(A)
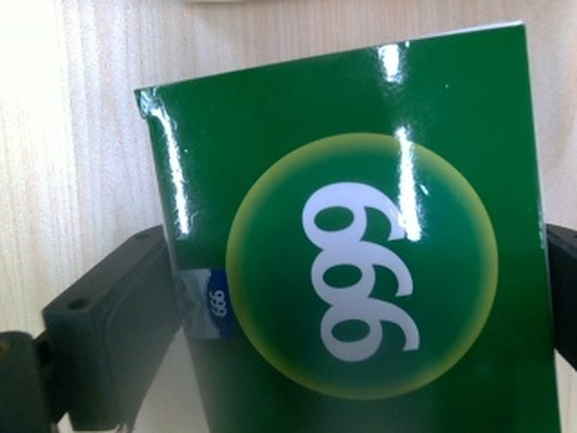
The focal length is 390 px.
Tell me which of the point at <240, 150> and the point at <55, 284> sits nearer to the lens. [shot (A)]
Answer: the point at <240, 150>
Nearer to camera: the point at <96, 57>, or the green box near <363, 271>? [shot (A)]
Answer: the green box near <363, 271>
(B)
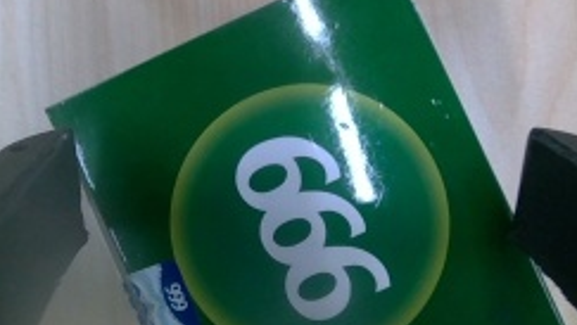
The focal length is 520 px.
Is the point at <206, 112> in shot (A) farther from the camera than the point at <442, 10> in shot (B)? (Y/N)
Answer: N
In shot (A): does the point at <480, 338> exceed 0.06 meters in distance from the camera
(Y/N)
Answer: Y
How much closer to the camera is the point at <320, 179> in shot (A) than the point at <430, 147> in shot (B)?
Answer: 0.027 meters
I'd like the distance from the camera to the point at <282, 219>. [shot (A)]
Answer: 0.079 meters
